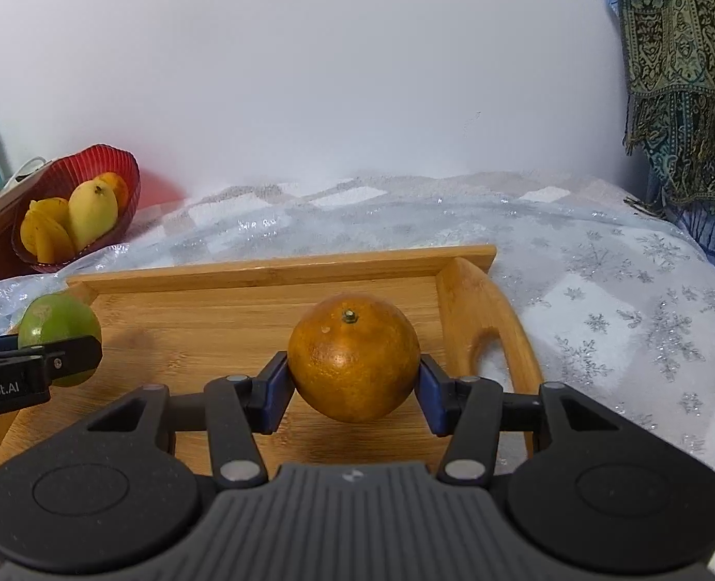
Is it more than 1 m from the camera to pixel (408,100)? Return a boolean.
false
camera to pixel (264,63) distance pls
approx. 0.450 m
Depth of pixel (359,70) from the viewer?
approx. 0.454 m
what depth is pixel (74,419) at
approx. 0.193 m
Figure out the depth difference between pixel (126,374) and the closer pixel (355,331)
approx. 0.099 m
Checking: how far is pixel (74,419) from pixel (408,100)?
approx. 0.515 m
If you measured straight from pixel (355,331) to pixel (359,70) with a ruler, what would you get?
approx. 0.449 m
